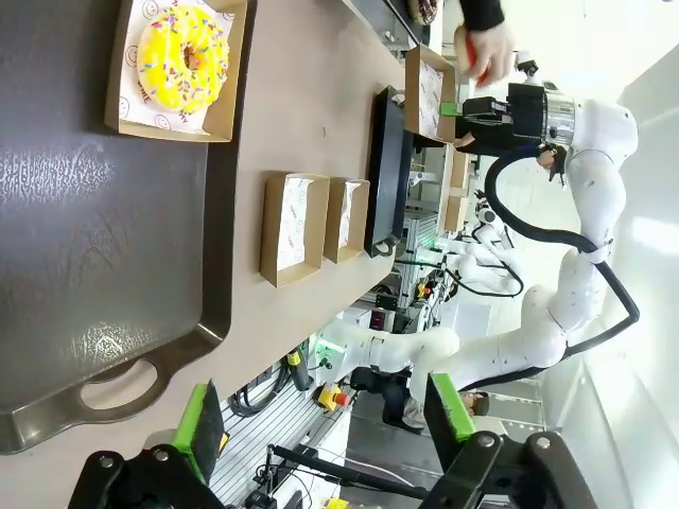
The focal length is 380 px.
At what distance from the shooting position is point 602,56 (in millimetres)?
3071

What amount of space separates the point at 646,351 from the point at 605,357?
79.0cm

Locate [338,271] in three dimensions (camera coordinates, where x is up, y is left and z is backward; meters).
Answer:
(-0.021, -0.011, -0.775)

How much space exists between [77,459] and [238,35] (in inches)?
16.34

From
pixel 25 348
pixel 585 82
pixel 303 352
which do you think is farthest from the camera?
pixel 585 82

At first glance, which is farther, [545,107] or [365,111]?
[365,111]

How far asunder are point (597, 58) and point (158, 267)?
4727mm

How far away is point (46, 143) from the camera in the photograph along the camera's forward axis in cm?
20.1

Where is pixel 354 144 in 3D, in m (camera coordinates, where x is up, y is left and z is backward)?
(0.230, -0.042, -0.731)

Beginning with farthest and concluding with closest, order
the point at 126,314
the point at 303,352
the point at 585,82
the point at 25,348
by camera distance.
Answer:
the point at 585,82 → the point at 303,352 → the point at 126,314 → the point at 25,348

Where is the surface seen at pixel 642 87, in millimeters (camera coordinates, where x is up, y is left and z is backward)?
(1748, -3096, -2651)

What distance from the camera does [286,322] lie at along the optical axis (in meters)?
0.599

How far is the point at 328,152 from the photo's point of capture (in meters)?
0.627

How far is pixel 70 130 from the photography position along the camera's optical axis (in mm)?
217

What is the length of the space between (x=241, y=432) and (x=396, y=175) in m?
0.760

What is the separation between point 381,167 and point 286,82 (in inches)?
17.71

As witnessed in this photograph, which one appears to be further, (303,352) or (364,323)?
(364,323)

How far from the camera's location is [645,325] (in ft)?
8.047

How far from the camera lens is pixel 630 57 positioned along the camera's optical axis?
2.841 m

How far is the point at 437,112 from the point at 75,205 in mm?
560

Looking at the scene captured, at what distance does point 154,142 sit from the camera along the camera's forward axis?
294 millimetres

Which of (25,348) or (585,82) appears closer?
(25,348)

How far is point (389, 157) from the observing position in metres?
0.930
